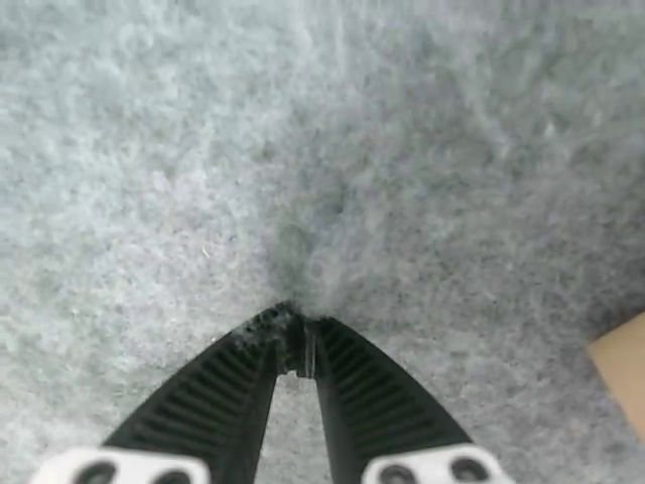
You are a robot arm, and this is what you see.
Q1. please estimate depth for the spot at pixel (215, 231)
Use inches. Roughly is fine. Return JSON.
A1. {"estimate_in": 4}

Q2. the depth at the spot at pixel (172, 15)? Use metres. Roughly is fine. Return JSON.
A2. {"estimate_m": 0.09}

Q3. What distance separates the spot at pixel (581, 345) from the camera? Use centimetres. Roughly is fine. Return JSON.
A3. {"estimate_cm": 12}

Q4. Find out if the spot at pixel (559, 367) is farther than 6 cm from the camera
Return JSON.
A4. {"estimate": true}

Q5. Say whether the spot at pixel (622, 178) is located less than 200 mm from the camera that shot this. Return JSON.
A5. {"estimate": true}

